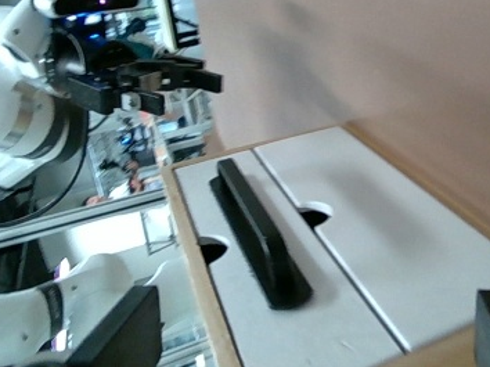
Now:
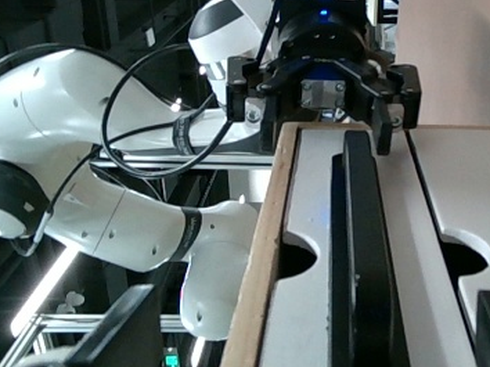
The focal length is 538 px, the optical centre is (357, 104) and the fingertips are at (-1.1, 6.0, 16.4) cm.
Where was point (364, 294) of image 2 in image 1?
[271, 244]
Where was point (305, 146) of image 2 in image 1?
[184, 180]
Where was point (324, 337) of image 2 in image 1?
[252, 280]
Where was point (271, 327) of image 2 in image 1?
[219, 287]
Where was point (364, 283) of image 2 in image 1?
[270, 239]
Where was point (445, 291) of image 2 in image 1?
[309, 236]
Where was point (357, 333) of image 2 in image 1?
[274, 264]
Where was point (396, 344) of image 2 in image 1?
[293, 267]
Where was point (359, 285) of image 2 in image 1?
[267, 241]
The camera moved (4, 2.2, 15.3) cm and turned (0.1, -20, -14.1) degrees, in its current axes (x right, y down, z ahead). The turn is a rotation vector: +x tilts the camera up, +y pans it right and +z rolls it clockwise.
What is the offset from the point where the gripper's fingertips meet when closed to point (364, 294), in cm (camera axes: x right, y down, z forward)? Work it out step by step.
In image 1: (271, 244)
Lens distortion: small
With the camera's turn undone = (271, 244) rotated by (-0.1, 20, 14.1) degrees = (427, 242)
Shift in x = 427 − 364 = 63 px
Pixels from centre = 427 − 357 = 70 px
Depth = (focal length × move right − pixels from centre × move ahead) / shift = (538 × 4 − 70 × 15.3) / 63 = (2152 − 1071) / 63 = 1081 / 63 = 17.2 cm
Right of the camera = (x − centre x) × depth / focal length = (364 − 357) × 17.2 / 538 = 0.2 cm
Down from the camera = (y − centre y) × depth / focal length = (294 − 104) × 17.2 / 538 = 6.1 cm
From the fingertips = (right, down, depth) − fingertips = (0.2, 6.1, 17.2) − (-1.1, 6.0, 16.4) = (1.3, 0.1, 0.8) cm
Is that point where the fingertips would close? maybe
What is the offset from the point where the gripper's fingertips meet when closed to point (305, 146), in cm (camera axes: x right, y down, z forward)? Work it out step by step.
In image 1: (184, 180)
Lens distortion: small
With the camera's turn undone = (184, 180) rotated by (-0.1, 20, 14.1) degrees = (363, 157)
Shift in x = 363 − 305 = 58 px
Pixels from centre = 363 − 357 = 6 px
Depth = (focal length × move right − pixels from centre × move ahead) / shift = (538 × 4 − 6 × 15.3) / 58 = (2152 − 91.8) / 58 = 2060.2 / 58 = 35.5 cm
Right of the camera = (x − centre x) × depth / focal length = (305 − 357) × 35.5 / 538 = -3.4 cm
Down from the camera = (y − centre y) × depth / focal length = (146 − 104) × 35.5 / 538 = 2.8 cm
From the fingertips = (right, down, depth) − fingertips = (-3.4, 2.8, 35.5) − (-1.1, 6.0, 16.4) = (-2.3, -3.2, 19.1) cm
Is that point where the fingertips would close? no
